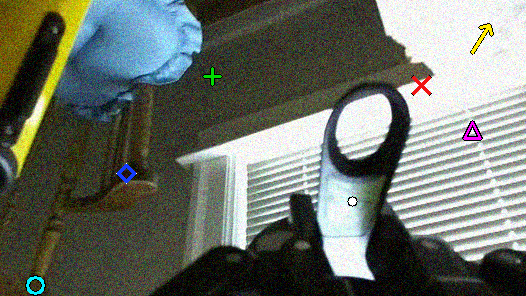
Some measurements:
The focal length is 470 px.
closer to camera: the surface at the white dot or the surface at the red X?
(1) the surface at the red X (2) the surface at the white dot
2
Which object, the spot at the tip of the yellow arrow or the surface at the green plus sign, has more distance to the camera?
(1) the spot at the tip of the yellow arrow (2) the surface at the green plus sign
2
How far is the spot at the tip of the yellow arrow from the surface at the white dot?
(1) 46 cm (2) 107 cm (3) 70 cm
3
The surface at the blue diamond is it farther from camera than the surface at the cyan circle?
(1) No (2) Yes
1
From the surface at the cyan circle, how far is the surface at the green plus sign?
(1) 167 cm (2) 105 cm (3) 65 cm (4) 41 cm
3
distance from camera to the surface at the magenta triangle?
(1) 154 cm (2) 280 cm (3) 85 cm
3
